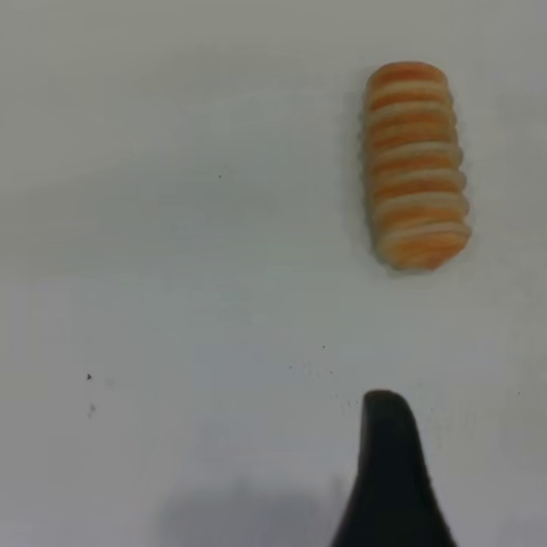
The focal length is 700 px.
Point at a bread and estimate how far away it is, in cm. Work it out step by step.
Location: (415, 166)
Edge pixels: (402, 62), (423, 270)
Apparent size = sqrt((423 - 402)**2 + (270 - 62)**2) = 209 px
Actual size ~ 14.7 cm
Distance from the camera = focal length * actual size / apparent size = 700 * 14.7 / 209 = 49.2 cm
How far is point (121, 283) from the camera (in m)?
0.472
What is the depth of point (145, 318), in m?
0.464
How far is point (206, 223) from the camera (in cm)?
48.5
